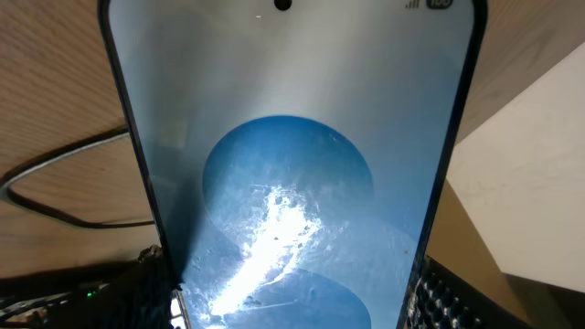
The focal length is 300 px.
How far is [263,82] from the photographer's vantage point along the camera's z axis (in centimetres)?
6.7

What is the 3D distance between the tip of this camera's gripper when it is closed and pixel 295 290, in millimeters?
6

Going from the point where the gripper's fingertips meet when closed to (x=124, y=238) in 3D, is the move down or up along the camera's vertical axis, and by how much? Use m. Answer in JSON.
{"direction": "down", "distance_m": 0.062}

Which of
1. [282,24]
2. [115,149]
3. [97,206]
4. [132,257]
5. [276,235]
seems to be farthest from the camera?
[132,257]

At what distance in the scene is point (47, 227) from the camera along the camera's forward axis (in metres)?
0.25

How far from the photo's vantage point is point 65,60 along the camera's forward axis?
113 millimetres

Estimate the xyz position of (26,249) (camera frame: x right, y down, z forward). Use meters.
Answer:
(-0.257, 0.082, 0.282)

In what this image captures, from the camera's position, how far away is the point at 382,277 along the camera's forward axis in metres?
0.09

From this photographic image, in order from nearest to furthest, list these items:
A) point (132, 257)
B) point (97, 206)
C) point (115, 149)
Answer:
point (115, 149)
point (97, 206)
point (132, 257)

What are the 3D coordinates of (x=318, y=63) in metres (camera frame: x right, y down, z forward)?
(0.005, -0.022, 0.064)

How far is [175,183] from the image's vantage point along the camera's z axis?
7.9cm

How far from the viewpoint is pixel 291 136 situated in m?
0.07

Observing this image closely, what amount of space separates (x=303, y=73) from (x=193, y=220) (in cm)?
5.0

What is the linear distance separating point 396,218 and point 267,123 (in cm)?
4.2

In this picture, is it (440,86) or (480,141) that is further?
(480,141)

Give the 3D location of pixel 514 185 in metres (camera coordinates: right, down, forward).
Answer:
(0.460, 0.044, 0.615)

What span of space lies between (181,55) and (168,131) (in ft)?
0.06

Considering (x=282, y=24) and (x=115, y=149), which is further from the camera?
(x=115, y=149)

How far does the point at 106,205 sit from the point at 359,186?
0.26 meters

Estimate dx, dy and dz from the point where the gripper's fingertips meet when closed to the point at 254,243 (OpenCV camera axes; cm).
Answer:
(-1.1, -1.1, -1.0)

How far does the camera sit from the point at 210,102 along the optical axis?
69 millimetres

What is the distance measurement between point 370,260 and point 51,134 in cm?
16.3

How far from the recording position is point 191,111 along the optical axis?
0.231 feet

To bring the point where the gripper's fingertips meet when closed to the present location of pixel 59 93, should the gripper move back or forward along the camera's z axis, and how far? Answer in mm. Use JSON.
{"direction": "forward", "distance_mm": 31}

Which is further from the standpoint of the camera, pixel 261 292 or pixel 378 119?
pixel 261 292

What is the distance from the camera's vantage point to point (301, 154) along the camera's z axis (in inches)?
2.88

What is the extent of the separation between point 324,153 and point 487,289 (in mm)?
937
